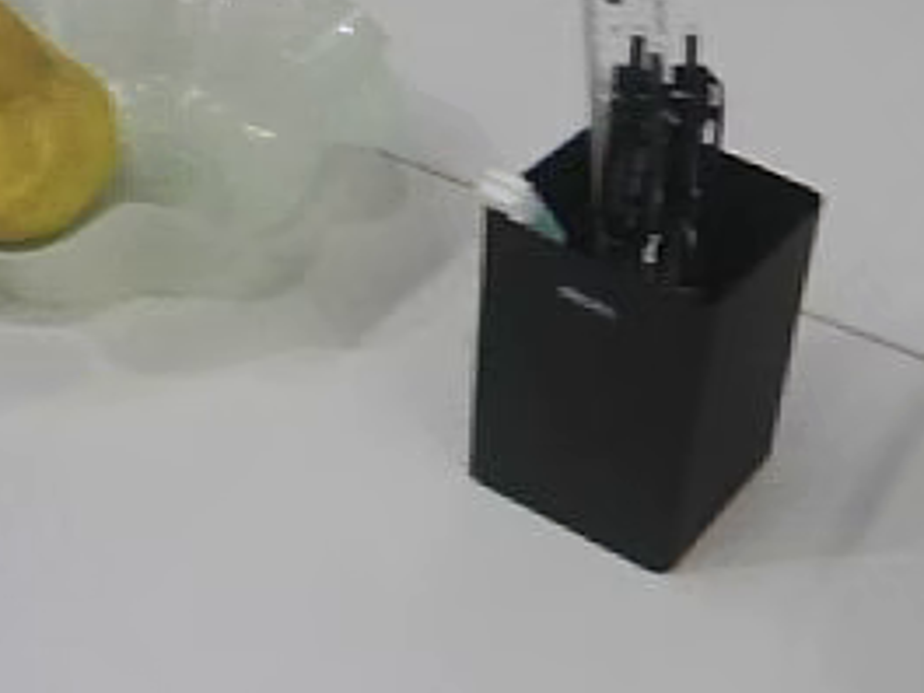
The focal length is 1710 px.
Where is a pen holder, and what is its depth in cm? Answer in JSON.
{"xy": [628, 393], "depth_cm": 47.9}
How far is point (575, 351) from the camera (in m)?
0.480
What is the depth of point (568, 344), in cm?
48.1
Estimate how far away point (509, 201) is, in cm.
46.1
